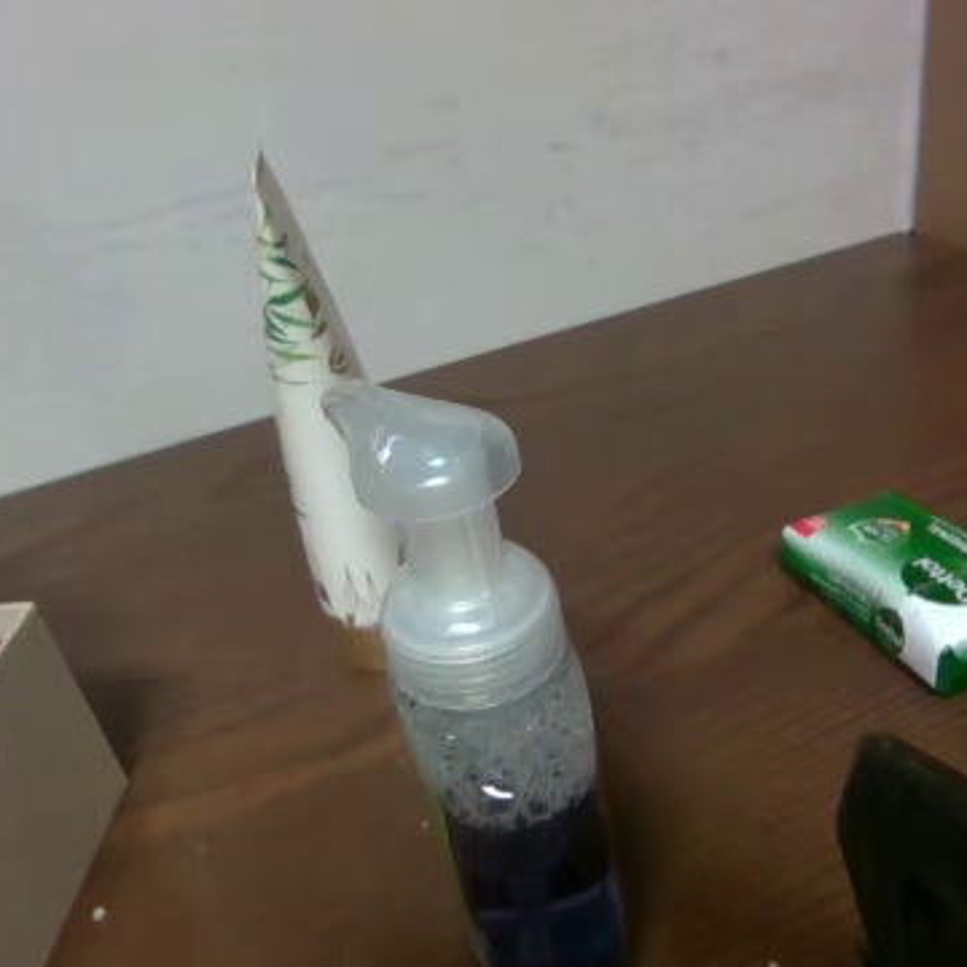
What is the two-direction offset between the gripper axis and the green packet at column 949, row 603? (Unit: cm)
right by 18.6 centimeters and down by 9.2 centimeters
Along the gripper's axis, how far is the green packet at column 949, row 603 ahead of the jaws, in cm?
18.4 centimeters
